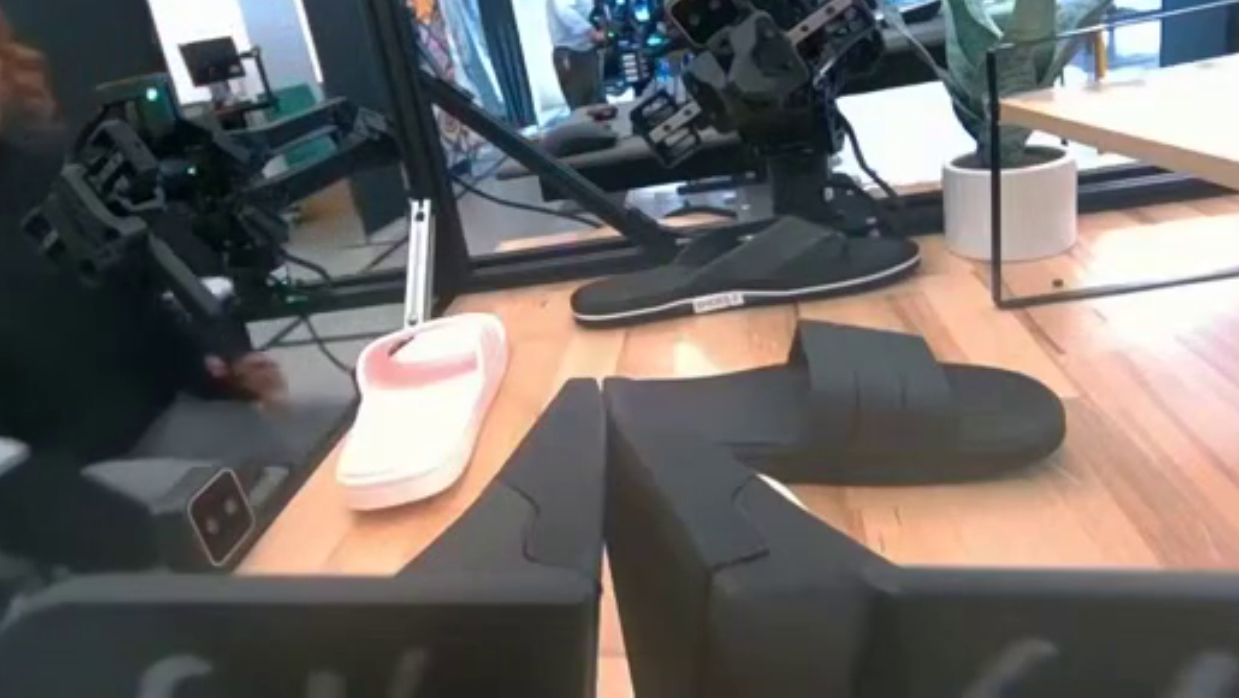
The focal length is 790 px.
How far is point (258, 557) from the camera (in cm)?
44.6
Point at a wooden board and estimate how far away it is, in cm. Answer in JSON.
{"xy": [1204, 119], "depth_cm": 38.4}
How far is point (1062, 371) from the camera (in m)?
0.454
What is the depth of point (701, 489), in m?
0.073
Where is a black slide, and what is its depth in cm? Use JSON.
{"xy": [862, 412], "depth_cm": 38.0}
